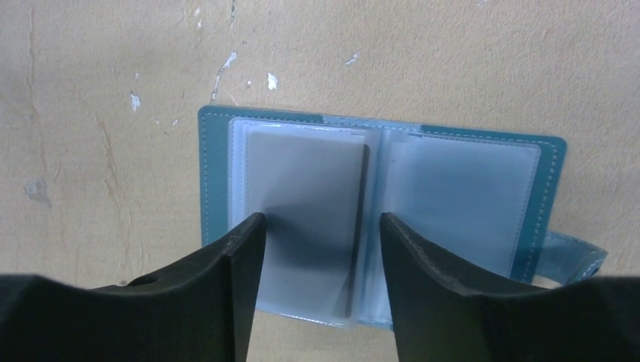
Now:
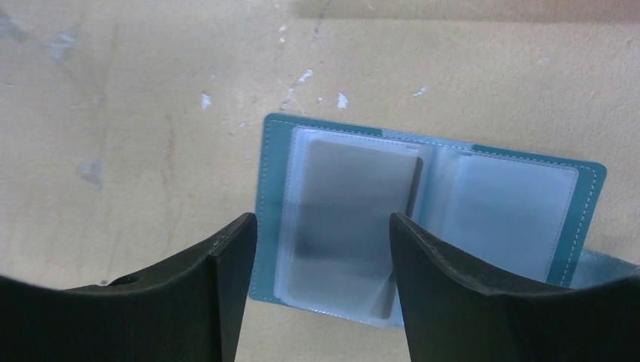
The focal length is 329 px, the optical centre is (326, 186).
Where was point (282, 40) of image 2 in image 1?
[199, 25]
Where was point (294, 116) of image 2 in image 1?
[229, 107]
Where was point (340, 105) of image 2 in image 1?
[271, 86]
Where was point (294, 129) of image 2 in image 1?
[230, 121]
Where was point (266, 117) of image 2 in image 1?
[199, 111]
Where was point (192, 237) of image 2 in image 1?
[148, 245]
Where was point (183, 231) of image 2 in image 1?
[138, 240]
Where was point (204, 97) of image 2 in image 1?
[132, 98]
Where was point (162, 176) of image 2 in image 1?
[107, 187]
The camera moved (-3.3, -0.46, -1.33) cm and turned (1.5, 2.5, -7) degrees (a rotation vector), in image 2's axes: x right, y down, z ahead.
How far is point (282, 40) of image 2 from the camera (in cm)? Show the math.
Match in image 1: (199, 25)
Lens distortion: small
Corrected for the turn = (199, 25) rotated by (-1.5, -2.5, 7) degrees = (204, 18)
Parallax in x = 204 - 282 = -78 px
Pixels from centre = 204 - 326 = -122 px
Depth = (focal length × move right - pixels from centre × move ahead) / parallax = (329 × (-3.3) - (-122) × (-1.33)) / (-78) = (-1085.7 - 162.26) / (-78) = -1247.96 / (-78) = 16.0 cm
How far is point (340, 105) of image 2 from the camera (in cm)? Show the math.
Match in image 1: (271, 86)
Lens distortion: small
Corrected for the turn = (271, 86) rotated by (-1.5, -2.5, 7) degrees = (269, 88)
Parallax in x = 269 - 340 = -71 px
Pixels from centre = 269 - 326 = -57 px
Depth = (focal length × move right - pixels from centre × move ahead) / parallax = (329 × (-3.3) - (-57) × (-1.33)) / (-71) = (-1085.7 - 75.81) / (-71) = -1161.51 / (-71) = 16.4 cm
